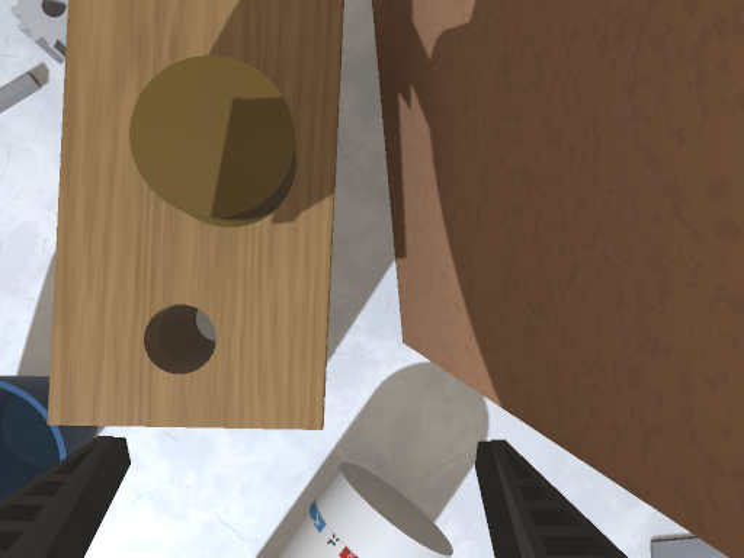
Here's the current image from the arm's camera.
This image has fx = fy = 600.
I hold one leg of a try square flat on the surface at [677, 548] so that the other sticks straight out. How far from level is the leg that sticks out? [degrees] 89
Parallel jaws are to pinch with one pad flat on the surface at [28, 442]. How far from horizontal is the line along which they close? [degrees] 90
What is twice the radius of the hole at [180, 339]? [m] 0.019
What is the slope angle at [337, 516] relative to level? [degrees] 53
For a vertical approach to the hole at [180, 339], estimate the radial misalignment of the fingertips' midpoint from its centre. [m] 0.036
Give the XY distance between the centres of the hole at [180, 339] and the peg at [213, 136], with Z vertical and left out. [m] 0.049
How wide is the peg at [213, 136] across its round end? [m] 0.036
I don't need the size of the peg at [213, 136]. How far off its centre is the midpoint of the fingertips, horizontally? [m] 0.066
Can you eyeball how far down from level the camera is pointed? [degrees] 83
